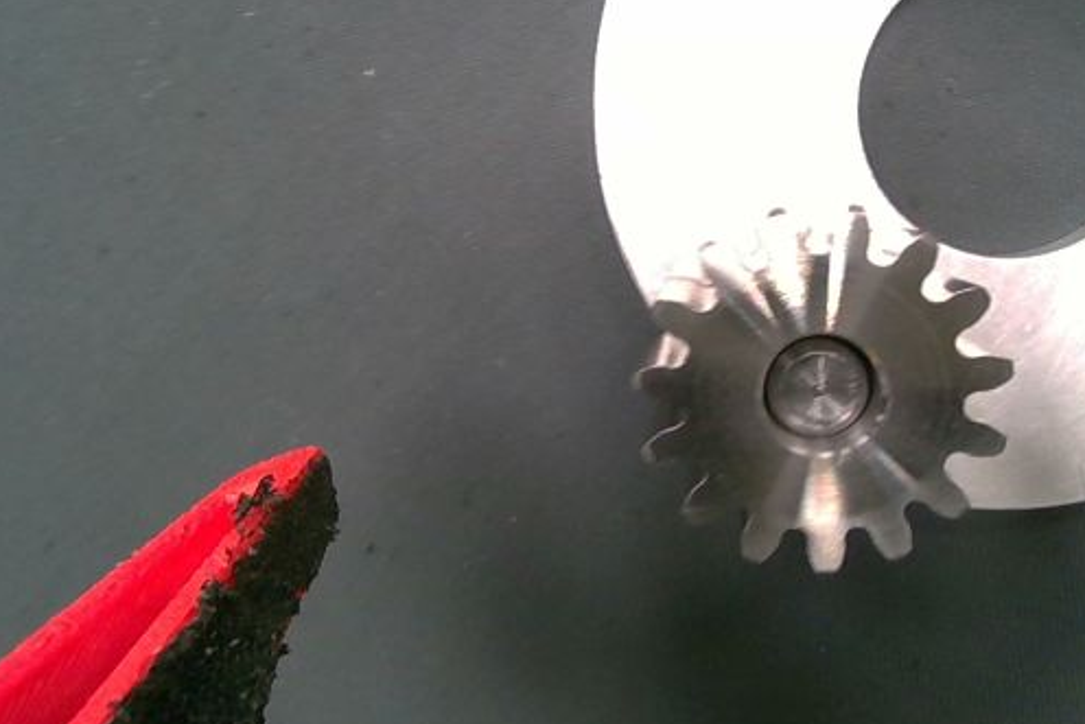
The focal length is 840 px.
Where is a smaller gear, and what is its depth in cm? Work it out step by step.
Location: (814, 381)
Edges: (653, 395), (998, 386)
Size in the image = √((998 − 653)² + (395 − 386)²) = 345 px
Physical size ≈ 4.5 cm
Depth = focal length × physical size ÷ size in the image = 840 × 4.5 ÷ 345 = 11.0 cm
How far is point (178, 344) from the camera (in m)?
0.155
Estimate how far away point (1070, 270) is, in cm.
13.8
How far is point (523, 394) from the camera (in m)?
0.152
